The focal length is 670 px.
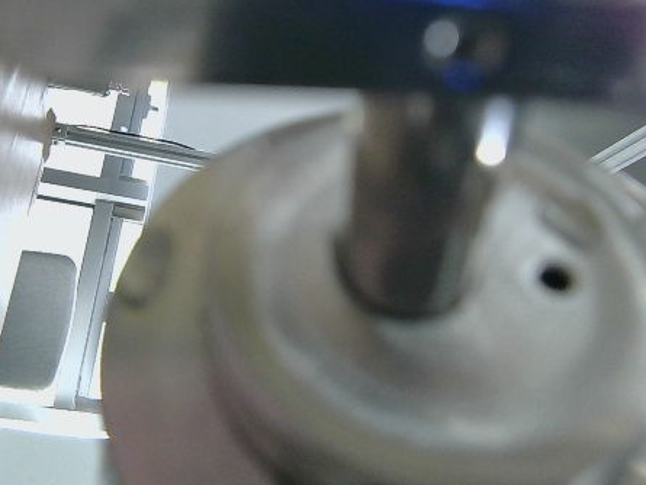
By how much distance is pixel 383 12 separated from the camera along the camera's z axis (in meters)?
0.098

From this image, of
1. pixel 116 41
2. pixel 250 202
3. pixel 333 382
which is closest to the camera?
pixel 116 41

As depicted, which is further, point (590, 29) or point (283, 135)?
point (283, 135)

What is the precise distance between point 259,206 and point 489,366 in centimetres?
6.8

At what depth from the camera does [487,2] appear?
3.97 inches

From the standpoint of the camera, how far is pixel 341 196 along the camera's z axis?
175 mm

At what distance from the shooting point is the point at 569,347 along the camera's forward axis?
0.535 feet

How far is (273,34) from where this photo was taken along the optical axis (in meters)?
0.098

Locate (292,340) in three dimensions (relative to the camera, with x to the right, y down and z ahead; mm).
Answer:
(-7, 22, 156)

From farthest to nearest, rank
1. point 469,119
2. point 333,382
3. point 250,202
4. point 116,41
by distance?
point 250,202 → point 333,382 → point 469,119 → point 116,41

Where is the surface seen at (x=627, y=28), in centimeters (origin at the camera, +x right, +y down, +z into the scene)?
(4.6, -3.3, 10.4)

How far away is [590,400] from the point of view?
15.6 cm

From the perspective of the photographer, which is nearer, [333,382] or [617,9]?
[617,9]

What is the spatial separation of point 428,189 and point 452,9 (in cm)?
4.8

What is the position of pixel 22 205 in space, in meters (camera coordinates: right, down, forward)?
(-0.473, -0.057, 1.023)

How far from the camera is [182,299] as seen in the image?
165mm

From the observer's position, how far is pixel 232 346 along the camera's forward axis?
157mm

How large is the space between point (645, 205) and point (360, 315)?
88 millimetres

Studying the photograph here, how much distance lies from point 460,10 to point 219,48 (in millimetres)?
37

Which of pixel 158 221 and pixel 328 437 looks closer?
pixel 328 437

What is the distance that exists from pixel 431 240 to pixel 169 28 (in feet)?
0.255

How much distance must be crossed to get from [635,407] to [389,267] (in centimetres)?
6.1

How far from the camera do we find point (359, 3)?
97 millimetres
